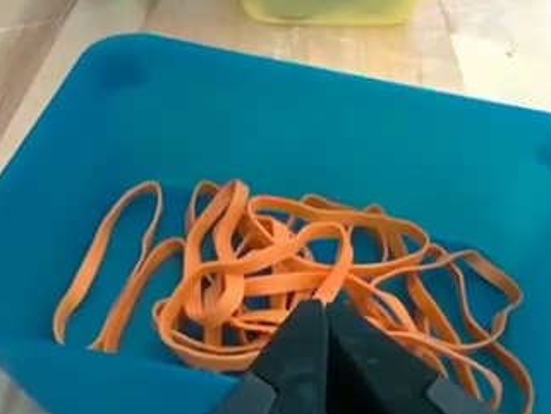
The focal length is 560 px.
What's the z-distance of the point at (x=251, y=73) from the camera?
20.7 centimeters from the camera.
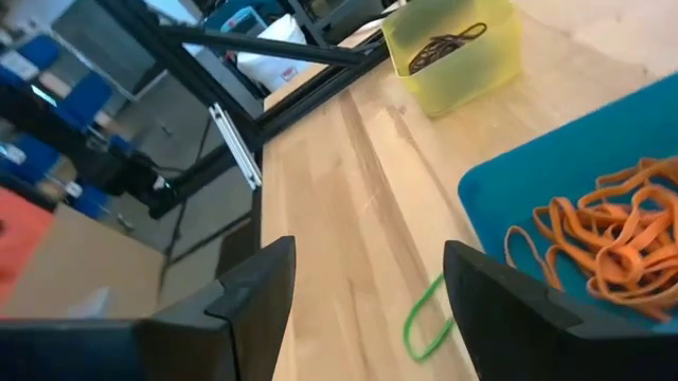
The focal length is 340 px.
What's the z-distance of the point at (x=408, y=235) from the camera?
32.0 centimeters from the camera.
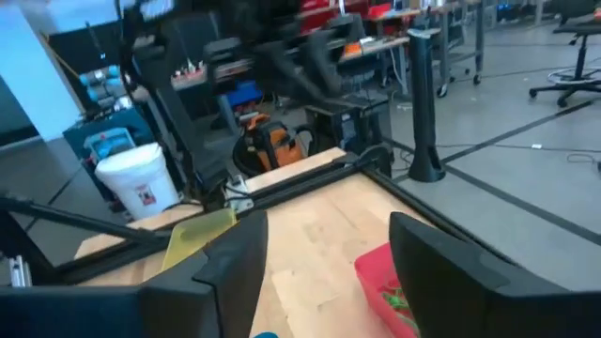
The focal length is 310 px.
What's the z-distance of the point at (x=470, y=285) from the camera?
6.4 centimeters from the camera.
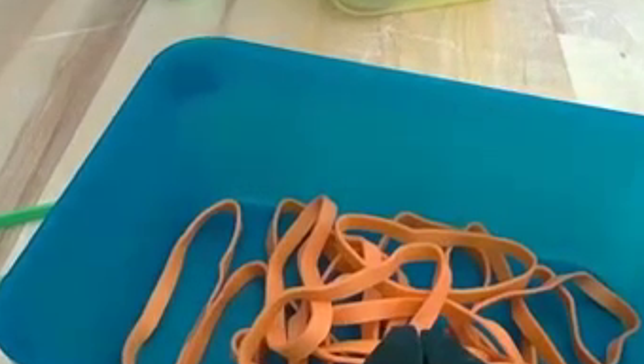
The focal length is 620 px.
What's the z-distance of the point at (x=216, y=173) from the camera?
23.7 centimeters from the camera.
